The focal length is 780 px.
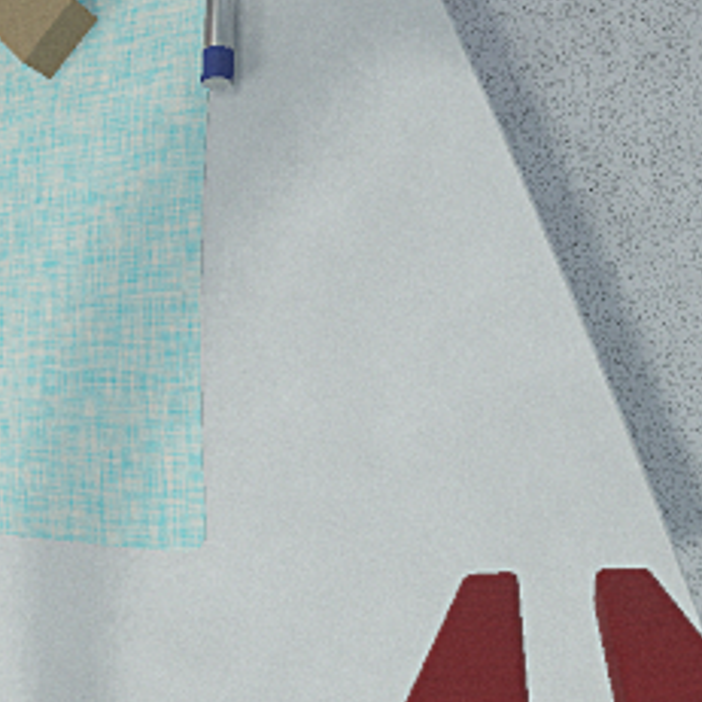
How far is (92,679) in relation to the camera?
435mm

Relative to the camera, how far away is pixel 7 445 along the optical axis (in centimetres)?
45.6

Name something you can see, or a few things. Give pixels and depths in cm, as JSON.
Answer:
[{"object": "battery", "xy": [220, 34], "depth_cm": 41.1}, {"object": "box", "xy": [28, 13], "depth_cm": 43.4}]

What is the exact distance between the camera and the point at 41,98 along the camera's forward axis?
464mm

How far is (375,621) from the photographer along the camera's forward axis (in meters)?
0.389

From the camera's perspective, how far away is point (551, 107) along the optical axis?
39.07 inches

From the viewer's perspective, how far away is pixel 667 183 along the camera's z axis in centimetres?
94.6

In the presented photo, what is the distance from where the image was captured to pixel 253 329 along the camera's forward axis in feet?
1.359
